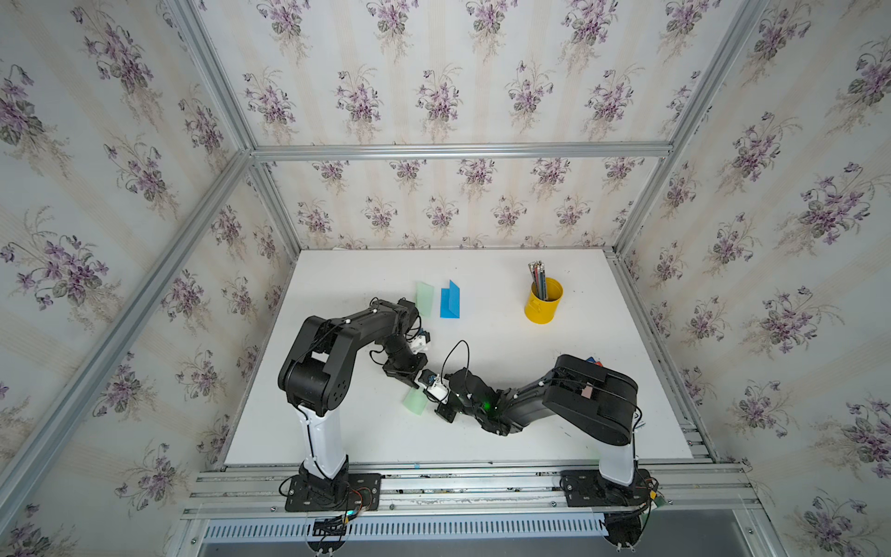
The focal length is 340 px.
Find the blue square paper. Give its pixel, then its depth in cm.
(449, 302), 103.2 cm
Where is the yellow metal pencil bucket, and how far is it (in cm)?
(537, 310), 97.0 cm
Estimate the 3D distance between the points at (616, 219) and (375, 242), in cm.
86.0
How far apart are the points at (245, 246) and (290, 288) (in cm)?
19.9
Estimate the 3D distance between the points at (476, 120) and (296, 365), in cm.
77.5
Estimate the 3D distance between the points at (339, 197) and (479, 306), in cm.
58.1
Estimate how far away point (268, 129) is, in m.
0.936
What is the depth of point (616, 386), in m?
0.510
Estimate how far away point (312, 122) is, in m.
0.927
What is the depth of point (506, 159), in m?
1.025
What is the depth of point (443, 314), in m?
1.058
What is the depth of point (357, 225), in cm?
119.4
